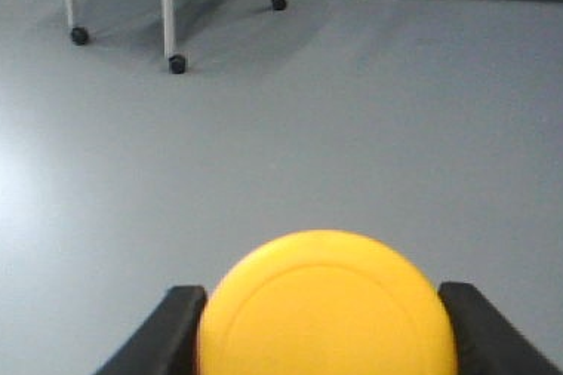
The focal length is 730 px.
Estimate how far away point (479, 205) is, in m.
1.679
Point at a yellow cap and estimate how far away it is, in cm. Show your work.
Pixel: (326, 350)
Edge pixels: (199, 370), (455, 370)
Span in the image = 455 - 199 = 256 px
Physical span ≈ 3.5 cm
Distance = focal length × physical span / span in the image = 730 × 3.5 / 256 = 10.0 cm
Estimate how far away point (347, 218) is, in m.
1.667
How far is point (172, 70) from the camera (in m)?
2.268
